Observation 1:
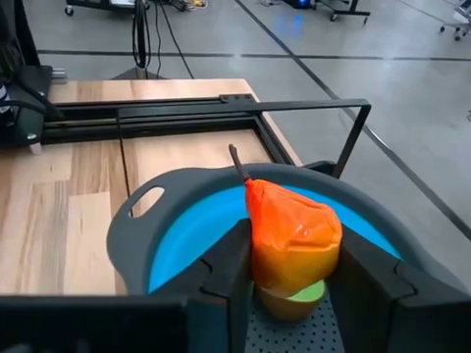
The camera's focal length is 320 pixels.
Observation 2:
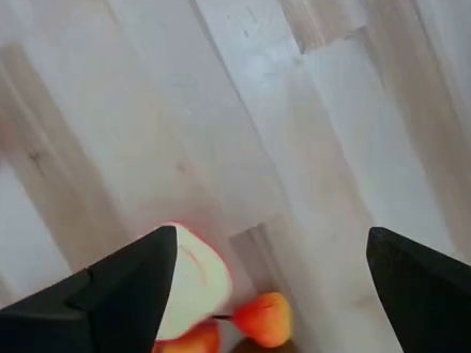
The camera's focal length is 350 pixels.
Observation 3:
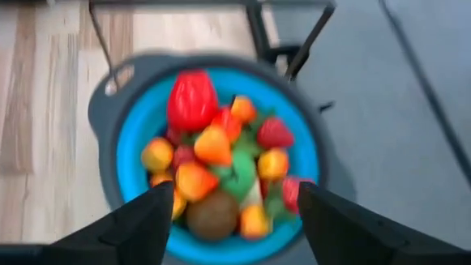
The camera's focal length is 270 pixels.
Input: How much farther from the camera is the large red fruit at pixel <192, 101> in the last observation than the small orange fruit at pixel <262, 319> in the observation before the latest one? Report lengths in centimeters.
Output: 4.5
